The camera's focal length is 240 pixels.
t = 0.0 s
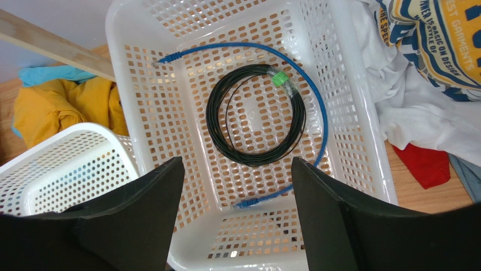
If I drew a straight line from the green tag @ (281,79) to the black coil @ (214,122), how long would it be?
Roughly 0.114m

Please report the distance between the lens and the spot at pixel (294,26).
Roughly 0.328m

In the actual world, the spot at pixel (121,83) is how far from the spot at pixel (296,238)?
Roughly 0.281m

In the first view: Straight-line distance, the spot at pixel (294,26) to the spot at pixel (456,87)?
Roughly 0.193m

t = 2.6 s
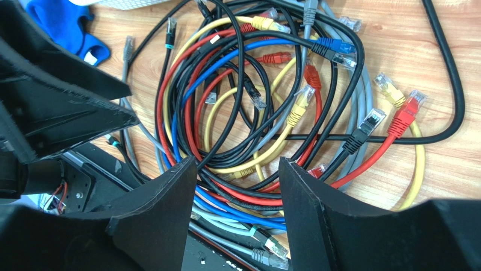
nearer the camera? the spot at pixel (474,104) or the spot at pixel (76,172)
The spot at pixel (474,104)

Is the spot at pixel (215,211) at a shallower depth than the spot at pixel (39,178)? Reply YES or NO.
YES

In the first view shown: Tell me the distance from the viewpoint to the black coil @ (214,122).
Roughly 0.363m

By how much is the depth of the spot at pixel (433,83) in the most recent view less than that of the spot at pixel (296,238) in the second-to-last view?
0.065m

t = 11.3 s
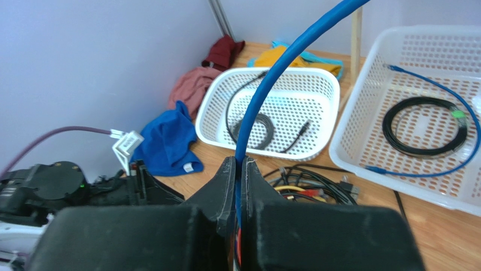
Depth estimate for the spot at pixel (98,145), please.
Roughly 0.770m

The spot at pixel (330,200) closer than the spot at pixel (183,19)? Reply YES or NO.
YES

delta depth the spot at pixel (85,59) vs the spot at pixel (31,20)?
Roughly 0.106m

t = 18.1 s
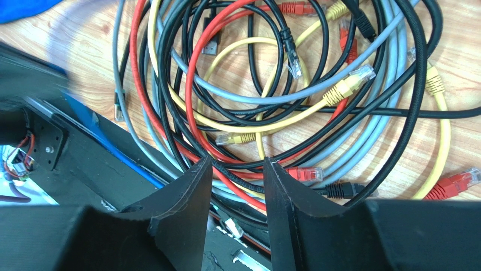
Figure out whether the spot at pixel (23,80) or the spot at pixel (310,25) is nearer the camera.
The spot at pixel (23,80)

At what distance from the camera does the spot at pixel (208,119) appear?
Roughly 0.247m

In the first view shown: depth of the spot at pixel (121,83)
Roughly 0.295m

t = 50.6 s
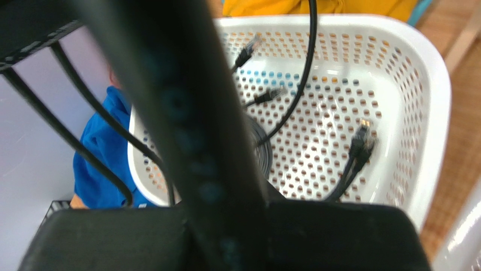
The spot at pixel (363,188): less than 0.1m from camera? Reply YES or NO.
NO

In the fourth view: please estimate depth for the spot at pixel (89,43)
Roughly 0.359m

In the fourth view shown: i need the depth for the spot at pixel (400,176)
Roughly 0.210m

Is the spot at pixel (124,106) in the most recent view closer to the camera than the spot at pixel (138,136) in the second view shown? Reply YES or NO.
NO

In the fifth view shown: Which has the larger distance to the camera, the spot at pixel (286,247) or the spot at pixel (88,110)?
The spot at pixel (88,110)

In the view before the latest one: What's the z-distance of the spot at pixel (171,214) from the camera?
Roughly 0.064m

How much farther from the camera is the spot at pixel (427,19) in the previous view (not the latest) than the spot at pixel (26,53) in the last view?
0.089m

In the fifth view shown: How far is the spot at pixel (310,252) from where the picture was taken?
Roughly 0.030m

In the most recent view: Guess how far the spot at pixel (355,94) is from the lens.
Roughly 0.276m

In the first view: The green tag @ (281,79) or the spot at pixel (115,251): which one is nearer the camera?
The spot at pixel (115,251)

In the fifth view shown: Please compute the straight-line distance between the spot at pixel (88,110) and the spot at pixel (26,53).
Roughly 0.517m

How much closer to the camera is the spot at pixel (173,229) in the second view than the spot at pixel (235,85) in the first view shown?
0.258m

